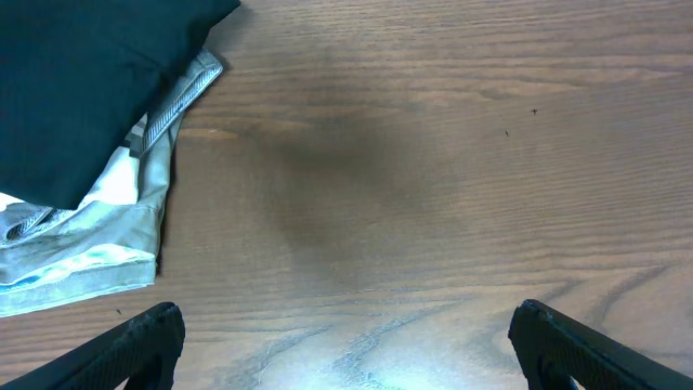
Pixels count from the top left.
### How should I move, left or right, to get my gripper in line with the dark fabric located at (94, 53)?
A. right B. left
B

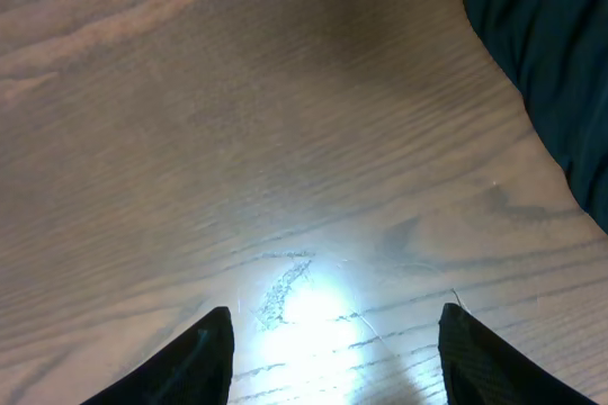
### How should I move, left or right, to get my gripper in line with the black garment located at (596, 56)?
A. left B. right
B

